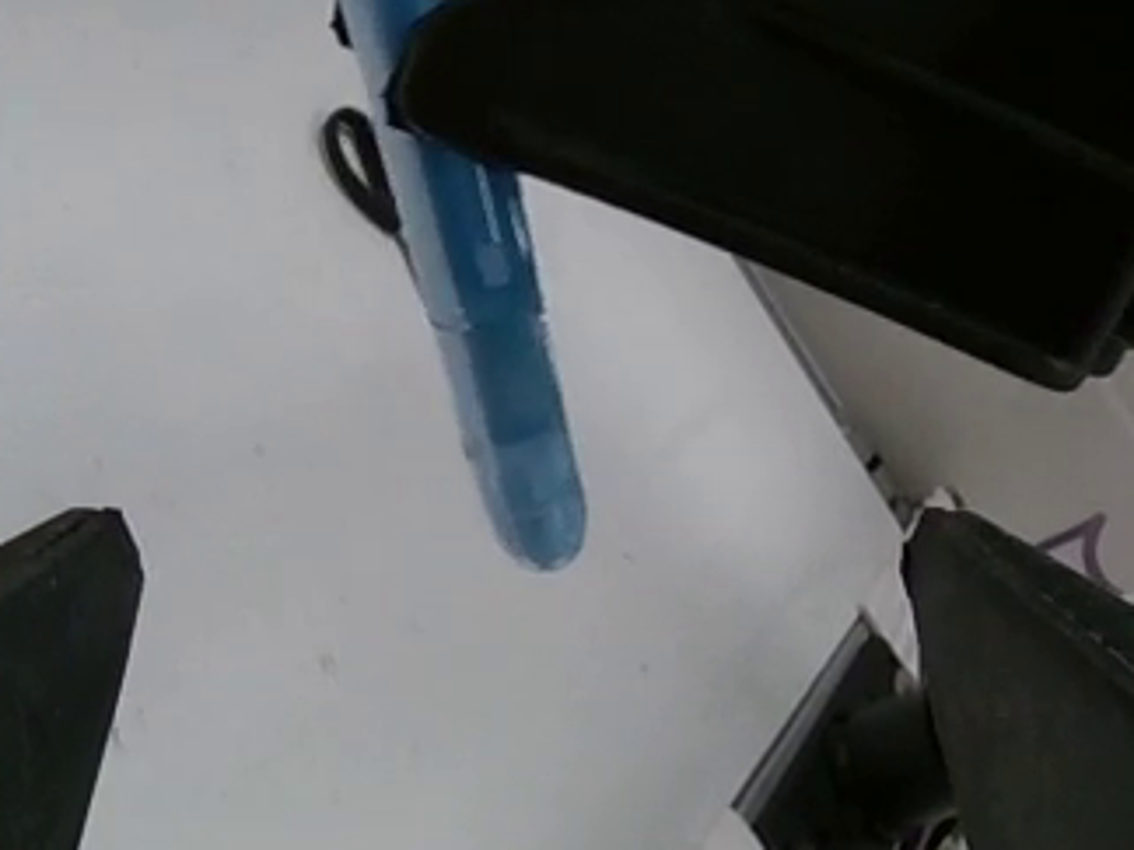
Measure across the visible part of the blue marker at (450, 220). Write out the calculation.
Actual size ≈ 1.2 cm
Opposite edges: (404, 231), (521, 205)
Size in pixels = sqrt((521 - 404)^2 + (231 - 205)^2) = 120 px
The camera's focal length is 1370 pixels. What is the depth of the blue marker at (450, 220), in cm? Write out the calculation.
Distance from the camera = focal length * actual size / size in pixels = 1370 * 1.2 / 120 = 13.7 cm
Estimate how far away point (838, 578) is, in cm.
78.7
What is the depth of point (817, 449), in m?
0.842
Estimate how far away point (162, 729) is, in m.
0.423
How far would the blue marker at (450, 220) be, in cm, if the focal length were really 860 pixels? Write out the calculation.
Distance from the camera = focal length * actual size / size in pixels = 860 * 1.2 / 120 = 8.6 cm
